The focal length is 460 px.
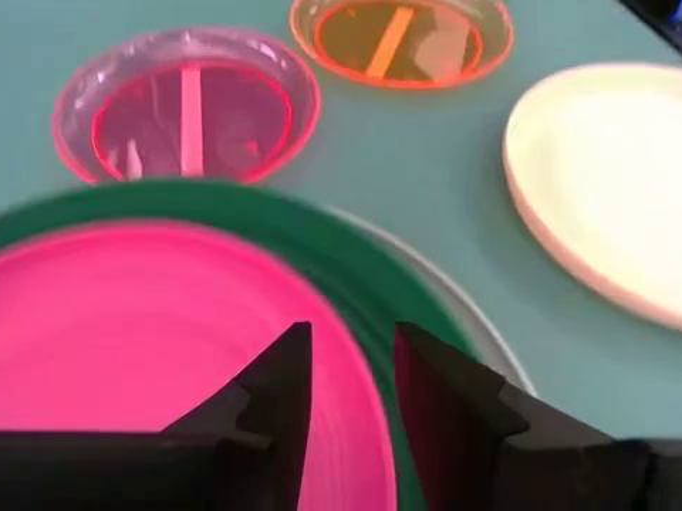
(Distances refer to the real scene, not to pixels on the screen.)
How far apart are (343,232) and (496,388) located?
124 millimetres

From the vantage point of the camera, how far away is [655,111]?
30.4 centimetres

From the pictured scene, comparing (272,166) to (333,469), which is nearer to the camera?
(333,469)

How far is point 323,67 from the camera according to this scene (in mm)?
308

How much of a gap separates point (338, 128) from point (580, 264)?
0.148 meters

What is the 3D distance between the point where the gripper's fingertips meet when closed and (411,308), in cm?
7.4

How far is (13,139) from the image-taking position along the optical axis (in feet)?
0.829

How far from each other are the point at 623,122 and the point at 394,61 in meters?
0.148

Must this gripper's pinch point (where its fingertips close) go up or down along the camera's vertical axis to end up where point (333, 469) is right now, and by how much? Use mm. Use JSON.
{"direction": "down", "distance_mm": 48}

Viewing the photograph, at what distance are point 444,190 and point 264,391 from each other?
0.203 m

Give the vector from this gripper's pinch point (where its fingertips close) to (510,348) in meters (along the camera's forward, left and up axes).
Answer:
(0.091, -0.070, -0.020)

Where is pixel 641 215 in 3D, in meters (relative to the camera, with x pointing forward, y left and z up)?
(0.252, -0.158, 0.021)

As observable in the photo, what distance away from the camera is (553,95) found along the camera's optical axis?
0.289 m

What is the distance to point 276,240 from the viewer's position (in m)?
0.190

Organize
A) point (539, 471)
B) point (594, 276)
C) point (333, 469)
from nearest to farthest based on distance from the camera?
1. point (539, 471)
2. point (333, 469)
3. point (594, 276)

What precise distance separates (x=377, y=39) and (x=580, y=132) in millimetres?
149

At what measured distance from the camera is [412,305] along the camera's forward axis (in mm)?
180

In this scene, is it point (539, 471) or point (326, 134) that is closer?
point (539, 471)

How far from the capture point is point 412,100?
29.5cm

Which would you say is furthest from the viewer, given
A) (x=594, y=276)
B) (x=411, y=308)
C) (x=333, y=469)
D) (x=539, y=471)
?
(x=594, y=276)

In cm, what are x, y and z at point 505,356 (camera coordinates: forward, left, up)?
(19.4, -6.7, -4.2)

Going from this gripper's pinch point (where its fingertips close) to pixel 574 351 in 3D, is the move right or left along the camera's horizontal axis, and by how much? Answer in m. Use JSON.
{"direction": "right", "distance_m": 0.098}

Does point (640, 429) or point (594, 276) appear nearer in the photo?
point (640, 429)

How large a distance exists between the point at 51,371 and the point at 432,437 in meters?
0.144

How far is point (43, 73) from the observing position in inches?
11.32

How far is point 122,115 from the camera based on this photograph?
26.9cm

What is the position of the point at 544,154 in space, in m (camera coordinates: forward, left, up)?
(0.272, -0.116, 0.058)
